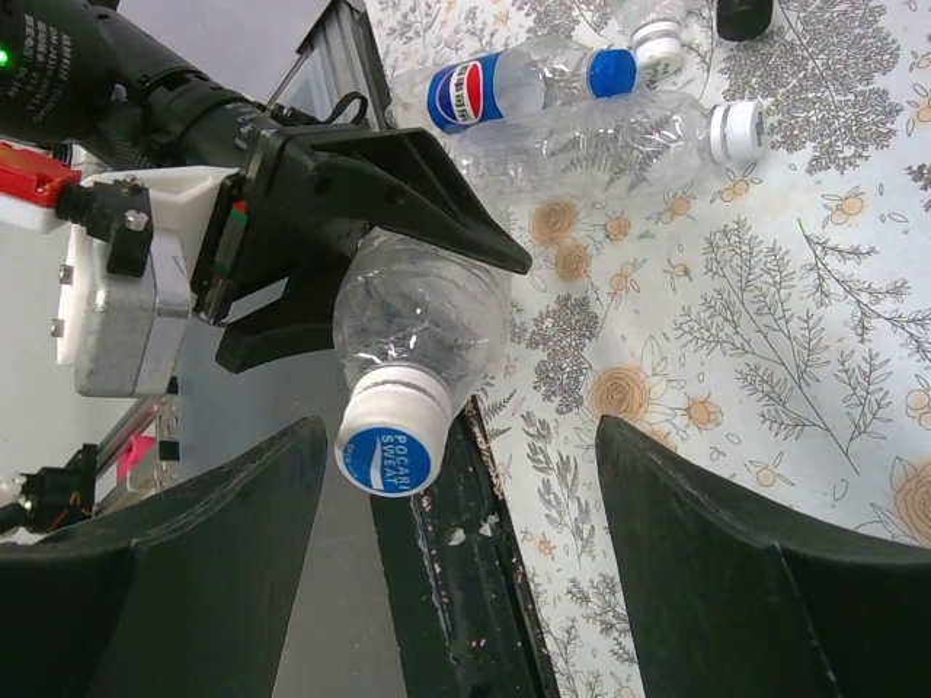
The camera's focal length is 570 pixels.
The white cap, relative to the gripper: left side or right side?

Right

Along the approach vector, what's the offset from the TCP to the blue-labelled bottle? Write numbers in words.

Thirty-four centimetres

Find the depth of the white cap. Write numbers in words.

Thirty centimetres

